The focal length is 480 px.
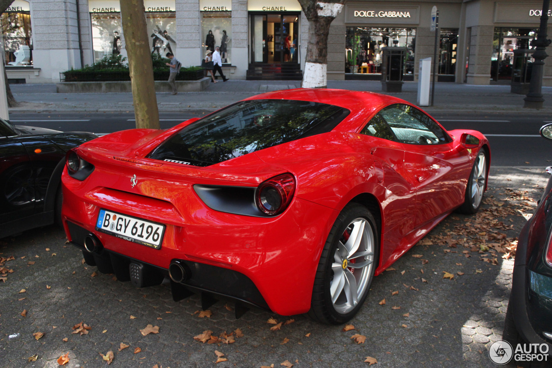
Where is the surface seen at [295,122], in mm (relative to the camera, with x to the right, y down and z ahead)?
(137, -426, 3324)

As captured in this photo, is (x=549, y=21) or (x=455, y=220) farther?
(x=549, y=21)

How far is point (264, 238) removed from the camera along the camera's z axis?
2402 mm

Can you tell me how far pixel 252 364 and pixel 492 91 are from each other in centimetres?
2185

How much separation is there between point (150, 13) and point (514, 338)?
27797 mm

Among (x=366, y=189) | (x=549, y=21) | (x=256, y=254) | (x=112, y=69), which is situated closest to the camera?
(x=256, y=254)

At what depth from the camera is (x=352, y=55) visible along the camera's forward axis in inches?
1051

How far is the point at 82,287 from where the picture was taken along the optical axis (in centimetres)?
348

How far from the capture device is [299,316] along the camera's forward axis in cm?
310

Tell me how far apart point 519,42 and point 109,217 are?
2777 centimetres

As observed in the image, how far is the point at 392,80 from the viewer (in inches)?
770

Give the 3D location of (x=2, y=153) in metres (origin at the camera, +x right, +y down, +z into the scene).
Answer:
(-2.23, -0.25, 3.90)

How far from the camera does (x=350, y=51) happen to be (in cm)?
2661

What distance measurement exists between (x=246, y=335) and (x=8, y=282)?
195 cm

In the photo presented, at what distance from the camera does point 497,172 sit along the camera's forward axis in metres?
7.08

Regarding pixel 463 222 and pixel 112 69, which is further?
pixel 112 69

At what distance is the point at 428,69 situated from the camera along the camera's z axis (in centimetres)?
1593

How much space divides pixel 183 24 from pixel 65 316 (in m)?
25.4

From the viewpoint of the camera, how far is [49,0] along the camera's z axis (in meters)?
25.2

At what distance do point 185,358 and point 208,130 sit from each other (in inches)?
62.1

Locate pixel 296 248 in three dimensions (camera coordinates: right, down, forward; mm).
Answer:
(109, 338, 2492)

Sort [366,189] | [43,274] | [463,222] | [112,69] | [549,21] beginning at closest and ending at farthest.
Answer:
[366,189] < [43,274] < [463,222] < [112,69] < [549,21]

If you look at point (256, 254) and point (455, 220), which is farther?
point (455, 220)
